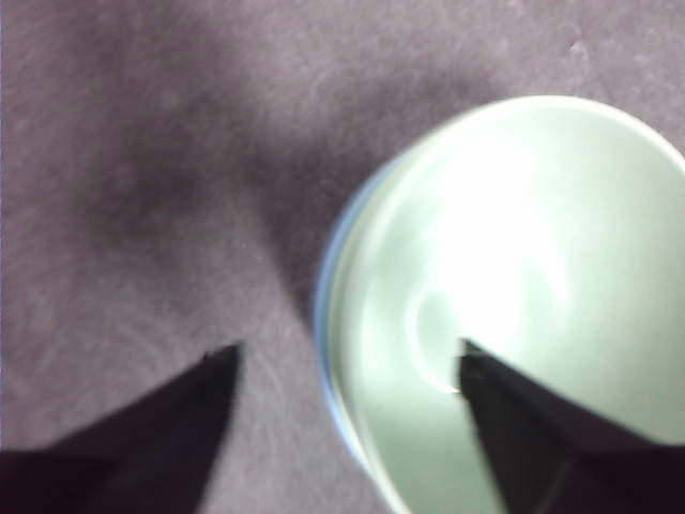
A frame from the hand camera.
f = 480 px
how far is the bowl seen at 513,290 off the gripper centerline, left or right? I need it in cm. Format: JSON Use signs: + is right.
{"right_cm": 7.3}

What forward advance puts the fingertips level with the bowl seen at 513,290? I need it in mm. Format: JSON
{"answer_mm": 83}

